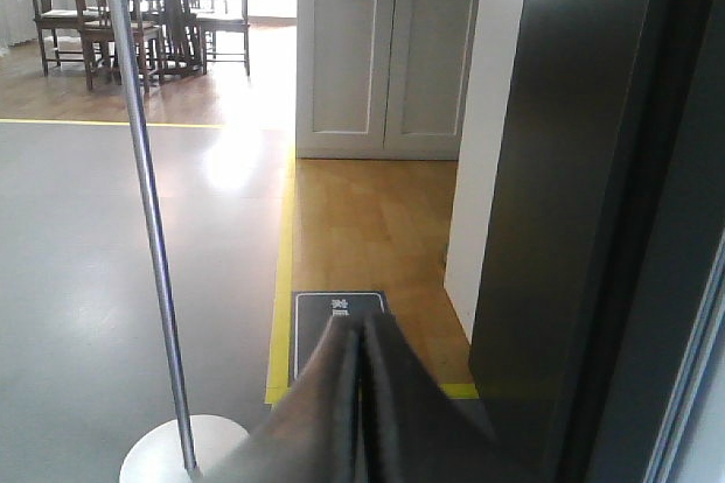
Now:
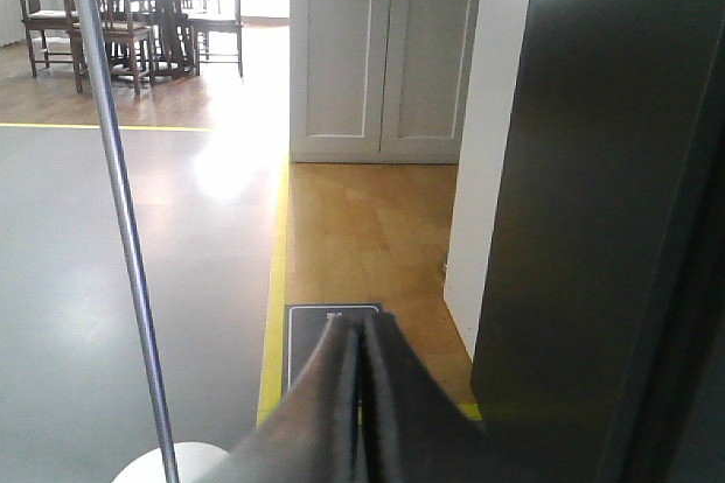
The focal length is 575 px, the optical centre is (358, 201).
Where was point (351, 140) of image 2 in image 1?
[356, 137]
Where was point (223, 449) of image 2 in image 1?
[233, 421]
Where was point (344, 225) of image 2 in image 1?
[349, 218]
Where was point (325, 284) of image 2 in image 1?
[330, 273]
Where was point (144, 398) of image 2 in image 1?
[158, 376]
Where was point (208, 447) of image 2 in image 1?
[219, 419]
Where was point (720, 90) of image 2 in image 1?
[648, 65]
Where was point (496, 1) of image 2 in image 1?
[494, 1]
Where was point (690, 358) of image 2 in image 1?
[629, 285]
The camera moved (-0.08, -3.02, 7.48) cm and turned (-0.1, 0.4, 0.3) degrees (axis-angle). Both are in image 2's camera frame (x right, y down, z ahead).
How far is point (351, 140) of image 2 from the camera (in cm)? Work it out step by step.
Match in image 1: (356, 137)
Lens distortion: small
Without the rotation = (356, 137) rotated by (0.1, -0.4, -0.3) degrees = (352, 136)
Disparity in y = 136 - 140 = -4 px, too small to triangulate
Estimated depth ~ 314.9 cm
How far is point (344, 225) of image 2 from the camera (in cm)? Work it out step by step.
Match in image 1: (349, 218)
Lens distortion: small
Without the rotation = (349, 218) rotated by (0.1, -0.4, -0.3) degrees = (345, 217)
Disparity in y = 217 - 225 = -8 px, too small to triangulate
Estimated depth ~ 243.0 cm
